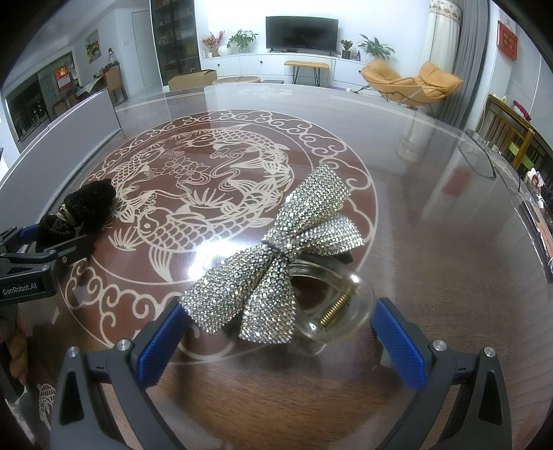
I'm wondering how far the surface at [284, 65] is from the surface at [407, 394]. 2651 millimeters
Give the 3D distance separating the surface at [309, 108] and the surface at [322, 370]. 338 millimeters
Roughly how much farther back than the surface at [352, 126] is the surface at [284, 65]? 1556 millimeters
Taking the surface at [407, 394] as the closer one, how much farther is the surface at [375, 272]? 48 millimeters
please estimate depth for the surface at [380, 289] 121 millimeters
